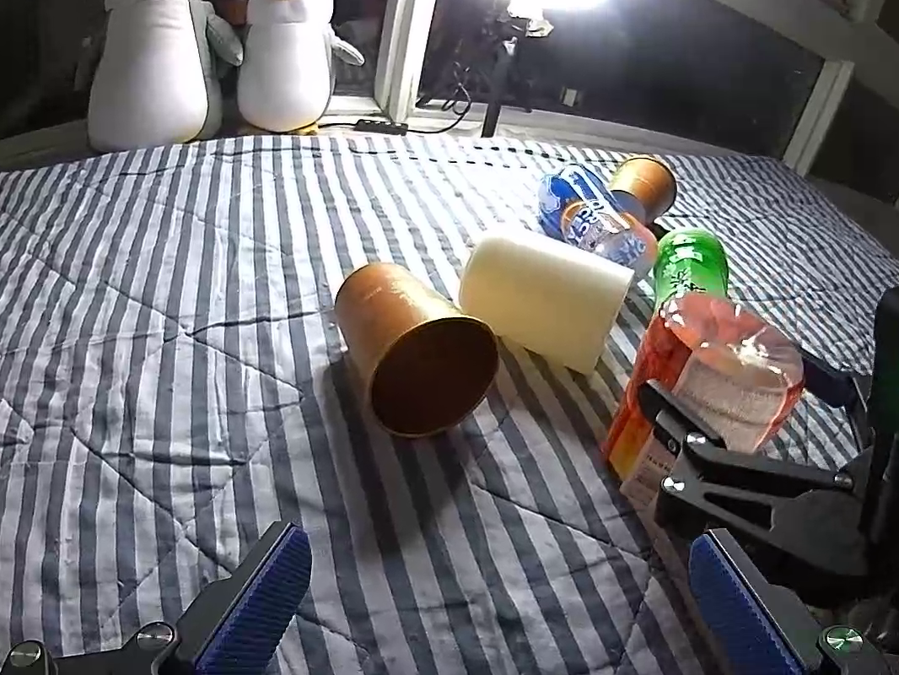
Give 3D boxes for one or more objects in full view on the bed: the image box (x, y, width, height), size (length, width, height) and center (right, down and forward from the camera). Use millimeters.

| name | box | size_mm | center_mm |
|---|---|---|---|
| brown paper cup | [335, 262, 163, 176] | [77, 74, 69] | [-19, 1, 278] |

